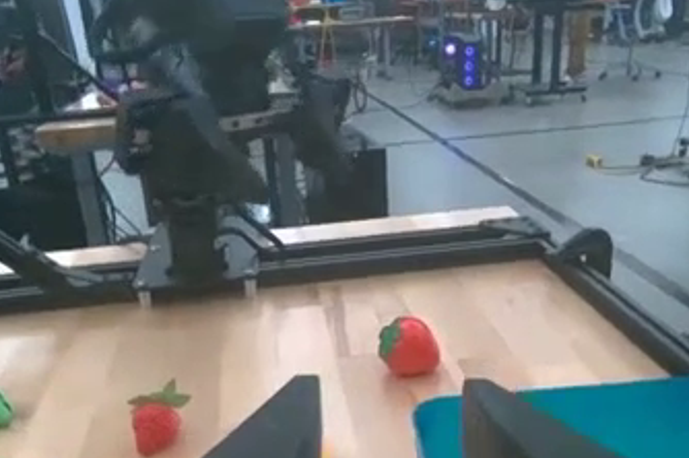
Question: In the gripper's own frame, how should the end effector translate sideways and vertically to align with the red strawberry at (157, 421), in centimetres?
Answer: 13.0 centimetres to the left and 17.3 centimetres down

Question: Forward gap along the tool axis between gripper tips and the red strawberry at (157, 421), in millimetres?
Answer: 299 millimetres

